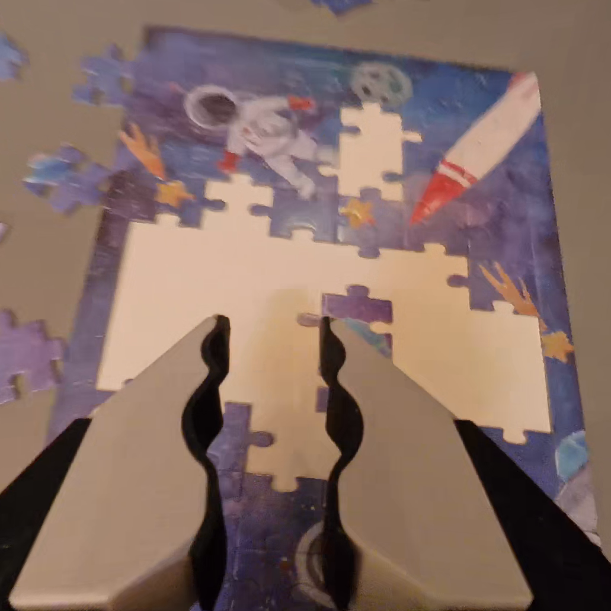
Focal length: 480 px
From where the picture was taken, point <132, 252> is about 215mm away.
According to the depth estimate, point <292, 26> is 293mm from the camera.
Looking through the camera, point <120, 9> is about 283mm away.
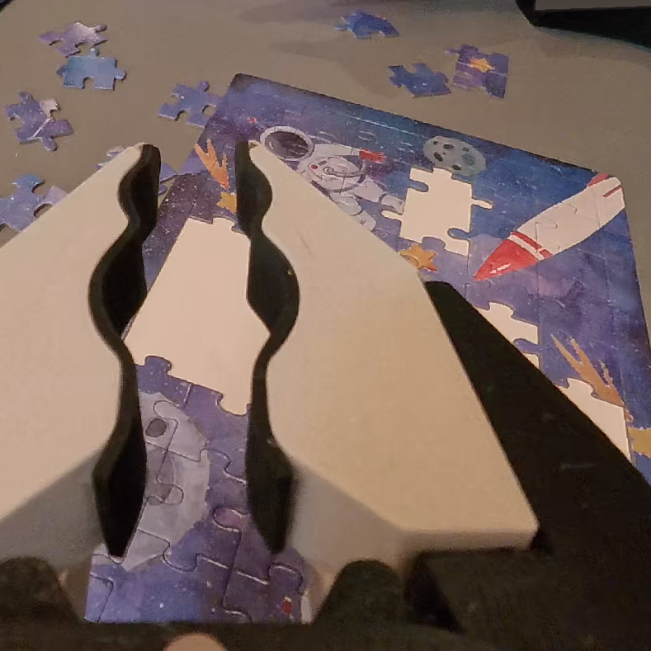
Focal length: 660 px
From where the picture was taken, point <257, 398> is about 84mm away.
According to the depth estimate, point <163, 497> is 218mm from the camera.
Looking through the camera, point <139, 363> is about 243mm away.
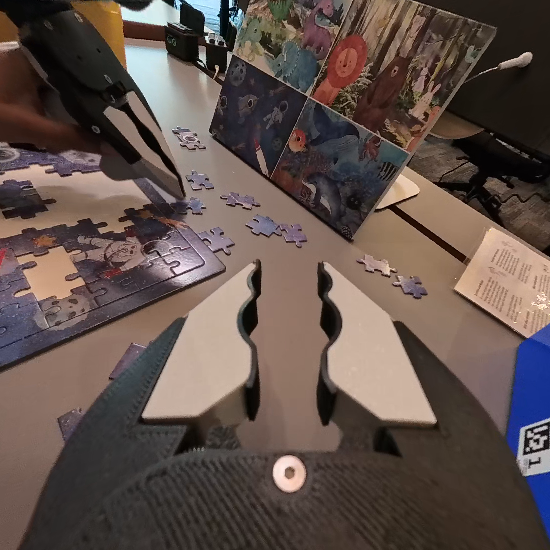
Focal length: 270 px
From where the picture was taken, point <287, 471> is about 50mm away.
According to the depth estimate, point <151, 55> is 671mm from the camera.
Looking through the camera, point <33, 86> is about 237mm away.
